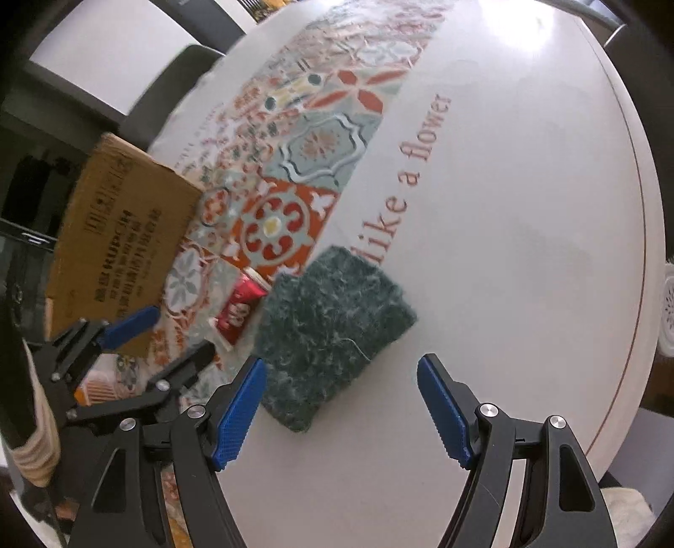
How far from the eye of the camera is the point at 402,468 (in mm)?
144

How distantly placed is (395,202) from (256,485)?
27.1 cm

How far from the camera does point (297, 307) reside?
0.165m

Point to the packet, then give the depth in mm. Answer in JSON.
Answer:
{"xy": [239, 307], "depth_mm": 197}

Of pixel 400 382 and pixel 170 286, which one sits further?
pixel 170 286

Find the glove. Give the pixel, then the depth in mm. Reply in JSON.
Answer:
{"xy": [332, 312], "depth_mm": 151}

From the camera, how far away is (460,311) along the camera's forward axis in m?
0.152

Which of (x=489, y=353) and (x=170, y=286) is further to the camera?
(x=170, y=286)

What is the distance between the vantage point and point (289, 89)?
265mm

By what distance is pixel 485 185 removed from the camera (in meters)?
0.158

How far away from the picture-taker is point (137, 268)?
0.227 m

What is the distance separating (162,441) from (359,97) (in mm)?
308

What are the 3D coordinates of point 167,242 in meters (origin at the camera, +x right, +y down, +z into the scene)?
(-0.205, -0.057, 0.254)

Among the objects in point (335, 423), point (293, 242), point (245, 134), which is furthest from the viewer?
point (245, 134)

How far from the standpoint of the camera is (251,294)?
198 millimetres

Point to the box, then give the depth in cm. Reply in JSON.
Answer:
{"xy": [122, 249], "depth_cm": 20.2}

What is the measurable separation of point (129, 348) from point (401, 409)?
1.047 feet

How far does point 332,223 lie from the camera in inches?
7.78

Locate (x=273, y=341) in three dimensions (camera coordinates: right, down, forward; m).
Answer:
(-0.046, 0.035, 0.172)

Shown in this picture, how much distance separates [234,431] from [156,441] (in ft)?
0.097
